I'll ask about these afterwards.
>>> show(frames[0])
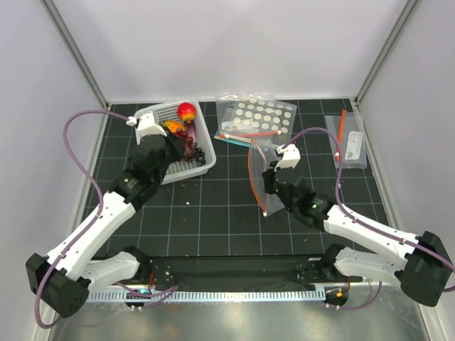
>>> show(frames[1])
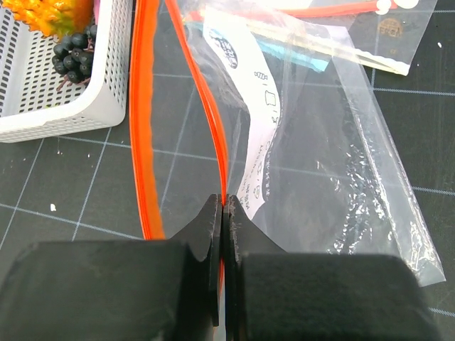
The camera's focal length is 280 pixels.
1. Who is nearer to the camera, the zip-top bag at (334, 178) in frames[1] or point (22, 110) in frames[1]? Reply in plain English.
Closer: the zip-top bag at (334, 178) in frames[1]
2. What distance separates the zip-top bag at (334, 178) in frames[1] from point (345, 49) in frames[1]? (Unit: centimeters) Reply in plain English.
That's roughly 15.8 cm.
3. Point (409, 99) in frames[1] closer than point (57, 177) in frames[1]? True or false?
true
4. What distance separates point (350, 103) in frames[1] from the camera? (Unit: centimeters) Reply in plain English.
About 30.8 cm from the camera.
